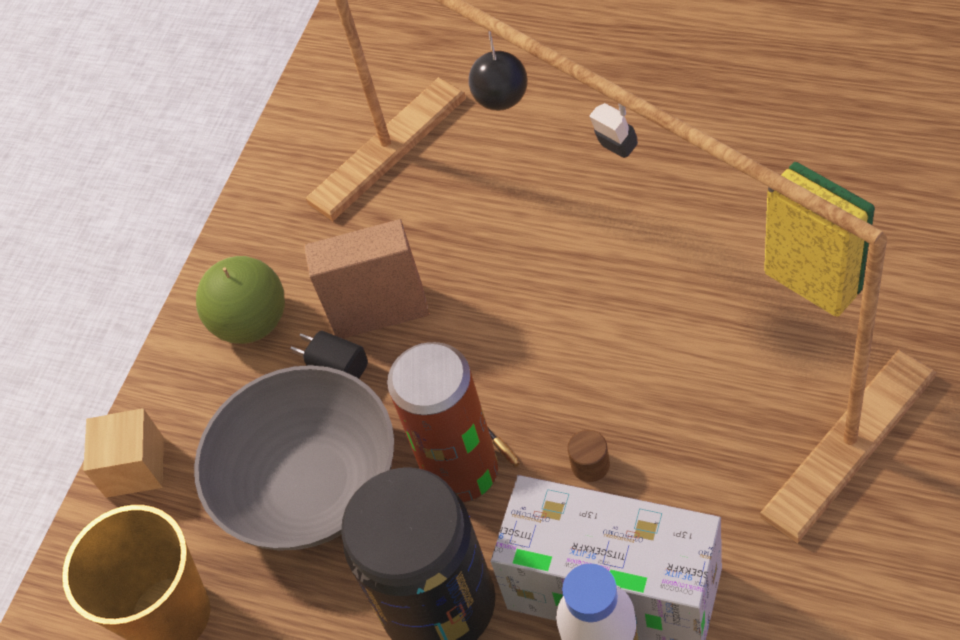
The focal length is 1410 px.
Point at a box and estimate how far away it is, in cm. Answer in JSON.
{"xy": [616, 538], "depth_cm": 86.3}
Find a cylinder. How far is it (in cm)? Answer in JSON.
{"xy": [588, 455], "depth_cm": 95.7}
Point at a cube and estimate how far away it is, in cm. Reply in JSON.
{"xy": [123, 453], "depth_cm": 99.5}
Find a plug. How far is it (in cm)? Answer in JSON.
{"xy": [504, 449], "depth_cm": 99.2}
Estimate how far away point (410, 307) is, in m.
1.059
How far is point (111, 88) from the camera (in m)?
2.286
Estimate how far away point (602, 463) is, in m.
0.960
